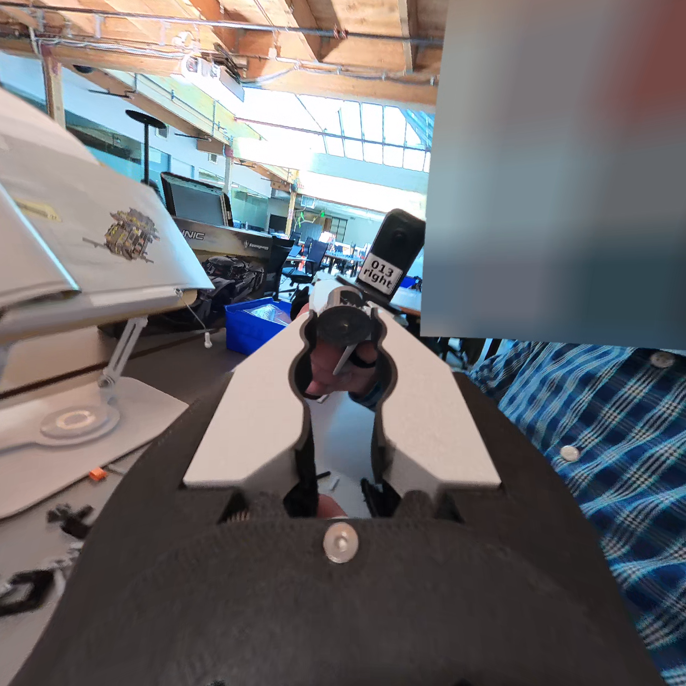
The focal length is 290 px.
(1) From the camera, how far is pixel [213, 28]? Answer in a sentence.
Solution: From where the picture was taken, pixel [213, 28] is about 3657 millimetres away.
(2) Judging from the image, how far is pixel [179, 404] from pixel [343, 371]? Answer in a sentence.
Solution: Pixel [179, 404] and pixel [343, 371] are 314 millimetres apart.
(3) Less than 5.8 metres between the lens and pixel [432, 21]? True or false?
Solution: true
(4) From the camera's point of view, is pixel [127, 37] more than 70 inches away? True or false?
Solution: true
